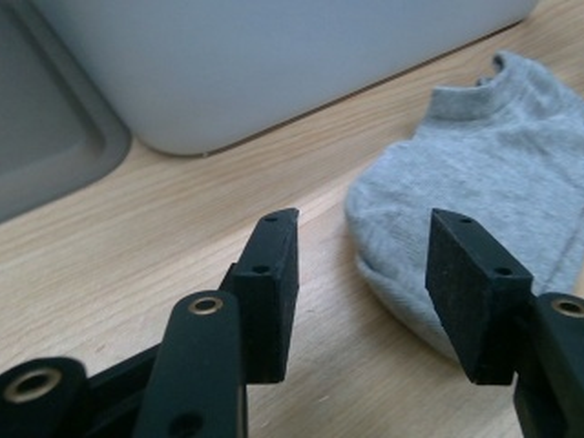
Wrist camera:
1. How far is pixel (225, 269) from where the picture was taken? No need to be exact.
About 15 centimeters
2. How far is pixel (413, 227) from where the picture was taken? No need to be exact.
About 13 centimeters
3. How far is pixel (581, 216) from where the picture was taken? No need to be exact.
About 15 centimeters
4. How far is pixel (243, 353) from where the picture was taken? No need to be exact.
About 7 centimeters
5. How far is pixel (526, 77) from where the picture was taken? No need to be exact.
About 17 centimeters
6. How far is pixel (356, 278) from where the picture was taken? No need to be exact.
About 14 centimeters
